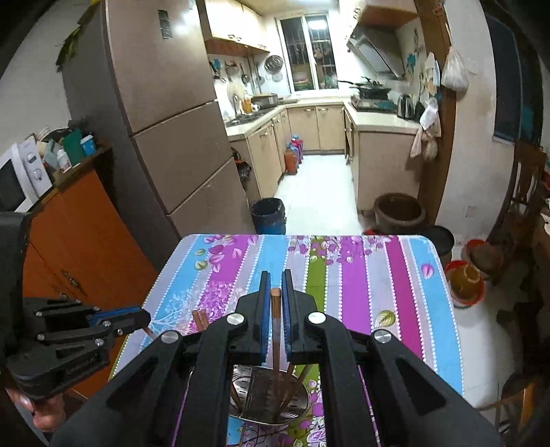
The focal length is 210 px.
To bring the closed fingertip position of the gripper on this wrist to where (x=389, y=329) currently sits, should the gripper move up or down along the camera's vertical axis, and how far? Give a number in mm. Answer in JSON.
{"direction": "down", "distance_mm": 165}

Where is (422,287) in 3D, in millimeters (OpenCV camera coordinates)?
(332, 137, 382)

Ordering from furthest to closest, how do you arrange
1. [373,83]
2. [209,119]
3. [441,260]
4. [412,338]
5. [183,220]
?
[373,83] > [441,260] > [209,119] > [183,220] > [412,338]

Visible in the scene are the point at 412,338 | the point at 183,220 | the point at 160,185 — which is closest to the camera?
the point at 412,338

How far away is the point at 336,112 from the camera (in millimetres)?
2408

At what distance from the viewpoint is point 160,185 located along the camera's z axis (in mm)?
714

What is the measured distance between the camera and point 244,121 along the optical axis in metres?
1.94

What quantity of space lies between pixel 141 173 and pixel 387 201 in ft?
5.00

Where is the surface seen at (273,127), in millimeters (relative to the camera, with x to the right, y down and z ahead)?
(-38, -1045, 2037)

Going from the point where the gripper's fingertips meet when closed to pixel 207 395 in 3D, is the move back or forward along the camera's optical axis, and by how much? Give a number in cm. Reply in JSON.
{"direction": "back", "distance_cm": 8.7}

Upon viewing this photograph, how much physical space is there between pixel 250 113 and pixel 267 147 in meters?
0.85

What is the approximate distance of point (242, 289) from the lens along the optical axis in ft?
1.58

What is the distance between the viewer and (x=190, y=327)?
416mm

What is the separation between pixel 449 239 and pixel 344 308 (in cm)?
122.5

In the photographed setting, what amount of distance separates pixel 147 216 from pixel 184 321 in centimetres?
60.6

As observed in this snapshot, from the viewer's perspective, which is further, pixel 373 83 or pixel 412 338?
pixel 373 83

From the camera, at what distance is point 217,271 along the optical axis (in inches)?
21.21

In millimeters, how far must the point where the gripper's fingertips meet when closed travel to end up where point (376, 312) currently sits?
345

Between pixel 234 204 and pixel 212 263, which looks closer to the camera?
pixel 212 263

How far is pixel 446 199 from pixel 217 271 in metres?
1.41

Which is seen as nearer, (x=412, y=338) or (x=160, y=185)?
(x=412, y=338)

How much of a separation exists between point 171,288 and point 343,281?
451 millimetres

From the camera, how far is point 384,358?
0.05m

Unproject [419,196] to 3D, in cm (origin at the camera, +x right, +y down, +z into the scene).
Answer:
(113.4, -24.4, 138.1)

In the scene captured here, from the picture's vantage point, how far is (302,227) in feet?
5.79

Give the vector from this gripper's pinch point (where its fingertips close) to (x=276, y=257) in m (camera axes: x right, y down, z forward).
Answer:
(-0.002, 0.040, 0.414)

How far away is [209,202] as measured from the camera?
1.00 metres
